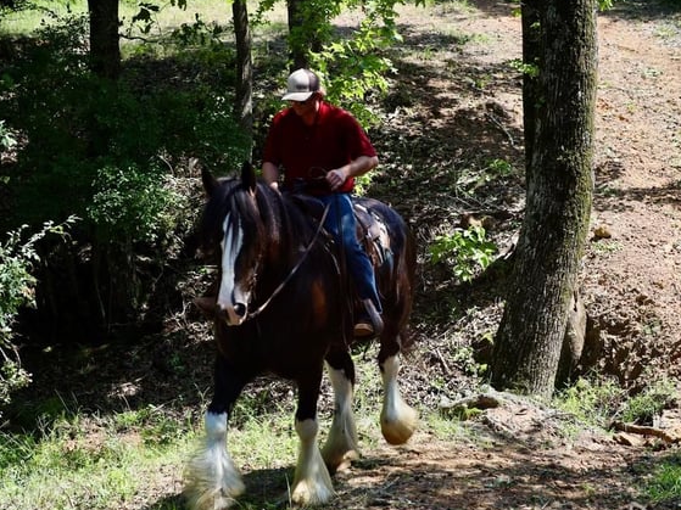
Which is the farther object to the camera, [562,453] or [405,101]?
[405,101]

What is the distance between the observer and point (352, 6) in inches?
495

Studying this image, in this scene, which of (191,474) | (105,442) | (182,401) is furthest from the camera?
(182,401)

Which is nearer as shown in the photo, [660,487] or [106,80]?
[660,487]

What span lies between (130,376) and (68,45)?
213 inches

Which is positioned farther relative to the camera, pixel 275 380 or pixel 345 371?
pixel 275 380

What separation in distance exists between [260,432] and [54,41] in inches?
312

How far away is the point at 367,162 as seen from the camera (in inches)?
289

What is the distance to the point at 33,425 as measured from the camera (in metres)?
12.4

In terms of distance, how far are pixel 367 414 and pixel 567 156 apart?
361 centimetres

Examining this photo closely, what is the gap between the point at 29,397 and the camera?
13771 mm

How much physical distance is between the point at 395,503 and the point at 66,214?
8.00 metres

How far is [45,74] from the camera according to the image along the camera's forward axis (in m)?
13.5

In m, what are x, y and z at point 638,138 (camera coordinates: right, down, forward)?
(5.20, -2.04, 15.76)

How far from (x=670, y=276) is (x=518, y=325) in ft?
8.56

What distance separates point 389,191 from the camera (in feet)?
51.5

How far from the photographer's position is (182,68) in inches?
756

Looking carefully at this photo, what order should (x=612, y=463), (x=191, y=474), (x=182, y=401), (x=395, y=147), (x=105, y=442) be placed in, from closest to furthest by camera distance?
(x=191, y=474) → (x=612, y=463) → (x=105, y=442) → (x=182, y=401) → (x=395, y=147)

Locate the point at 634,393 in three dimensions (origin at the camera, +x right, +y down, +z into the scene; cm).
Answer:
(333, 158, 1027)

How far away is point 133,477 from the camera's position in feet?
26.3

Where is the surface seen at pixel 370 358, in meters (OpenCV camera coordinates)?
(0.43, 1.45, 12.73)

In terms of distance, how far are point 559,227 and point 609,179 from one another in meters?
4.78

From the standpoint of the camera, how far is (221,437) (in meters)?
6.57
